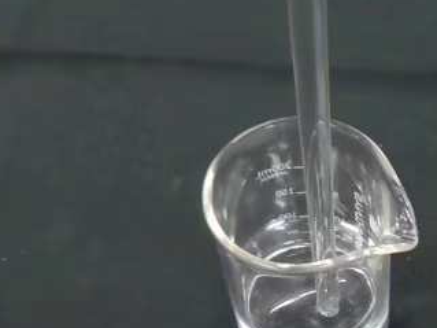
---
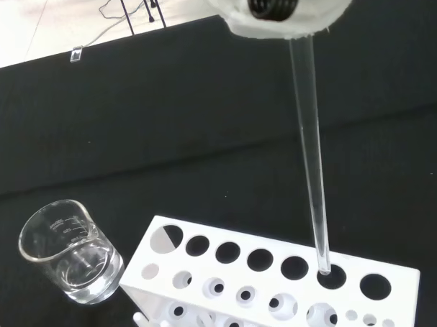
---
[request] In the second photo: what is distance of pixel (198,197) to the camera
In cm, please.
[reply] ~53.4 centimetres
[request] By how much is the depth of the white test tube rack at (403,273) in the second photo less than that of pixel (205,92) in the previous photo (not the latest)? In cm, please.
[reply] 15.2 centimetres
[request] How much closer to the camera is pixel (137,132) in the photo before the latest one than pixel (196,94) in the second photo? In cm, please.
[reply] 20.6 centimetres
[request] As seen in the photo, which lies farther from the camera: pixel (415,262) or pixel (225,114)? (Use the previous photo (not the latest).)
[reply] Pixel (225,114)
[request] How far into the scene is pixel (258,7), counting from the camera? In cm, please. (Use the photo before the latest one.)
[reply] ~51.3 centimetres
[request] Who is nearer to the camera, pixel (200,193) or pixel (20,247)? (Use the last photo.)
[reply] Pixel (20,247)
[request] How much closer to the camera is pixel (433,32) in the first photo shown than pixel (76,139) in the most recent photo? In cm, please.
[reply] 17.5 centimetres
